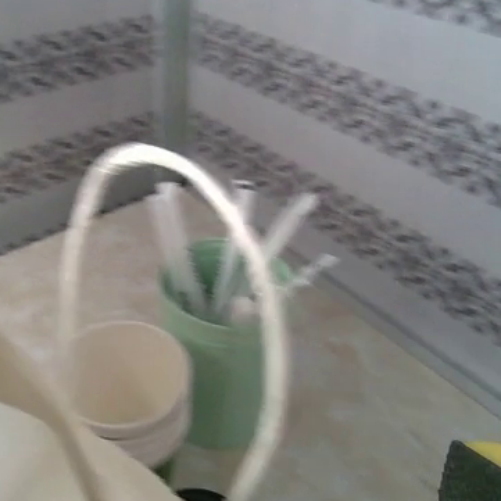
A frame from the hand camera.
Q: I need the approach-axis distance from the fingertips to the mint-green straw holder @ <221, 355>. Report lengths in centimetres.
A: 26.4cm
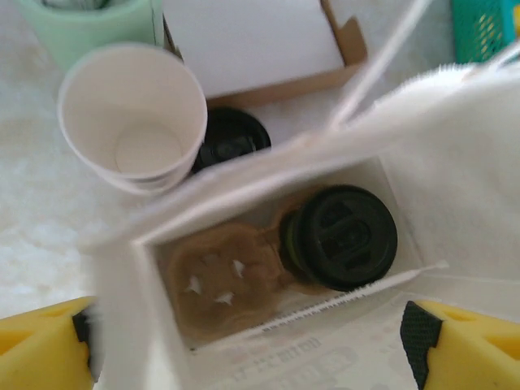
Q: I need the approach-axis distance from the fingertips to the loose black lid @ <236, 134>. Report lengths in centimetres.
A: 27.7cm
